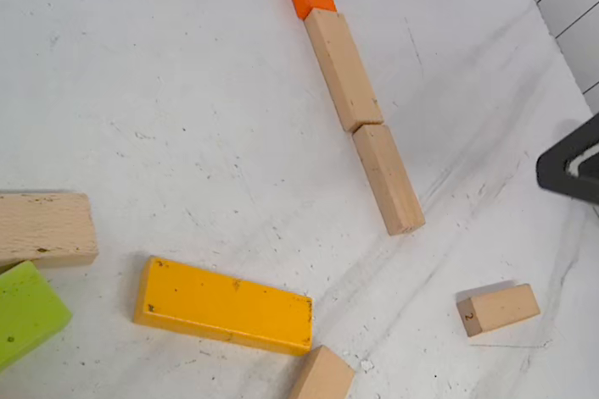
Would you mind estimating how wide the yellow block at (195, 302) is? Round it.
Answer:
About 0.03 m
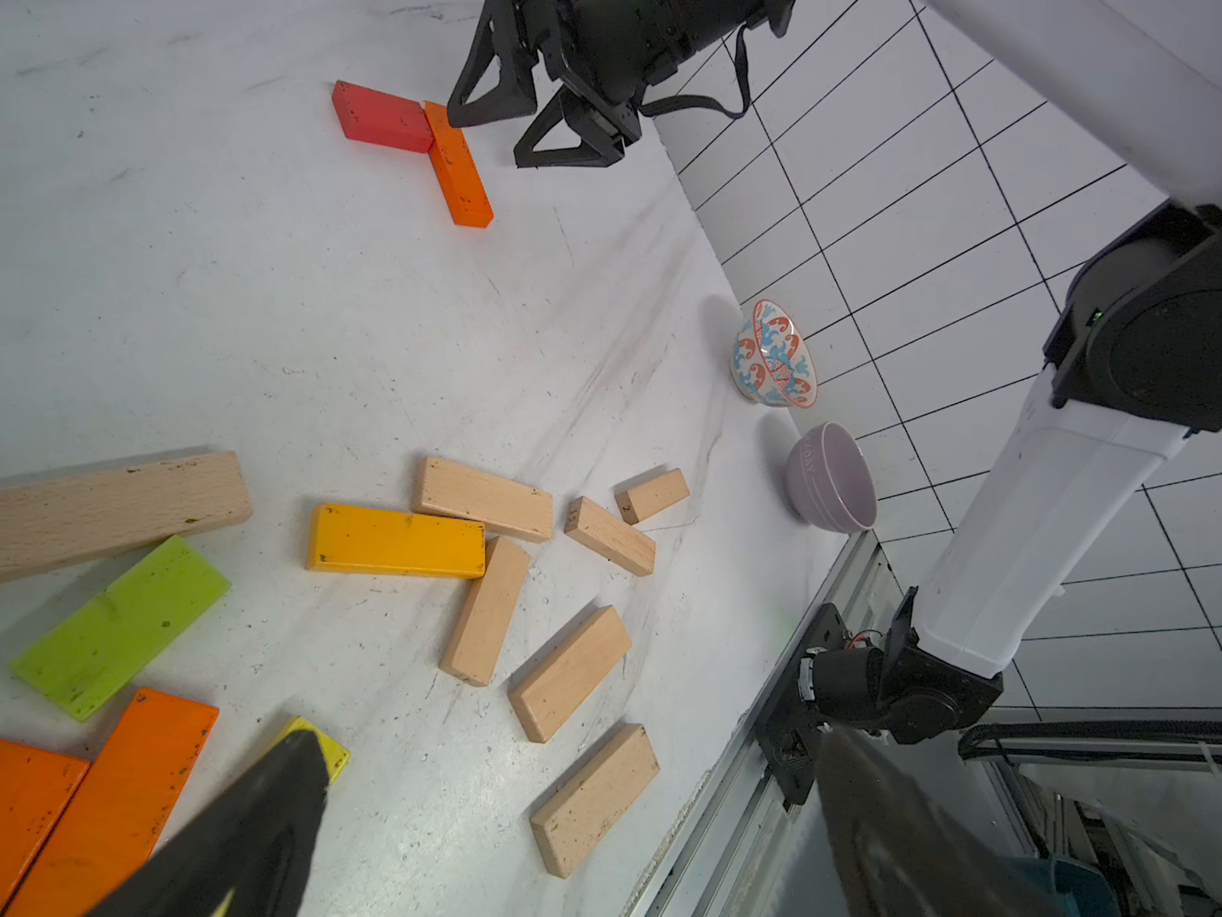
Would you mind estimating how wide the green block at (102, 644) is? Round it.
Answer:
About 0.03 m
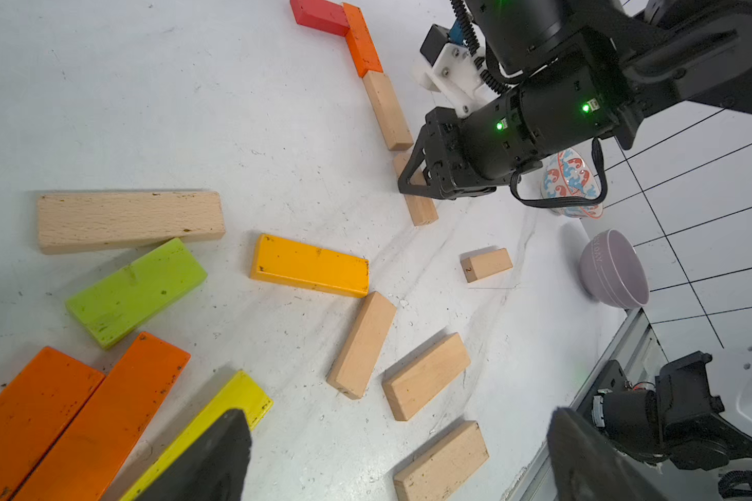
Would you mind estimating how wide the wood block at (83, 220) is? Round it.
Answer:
About 0.03 m
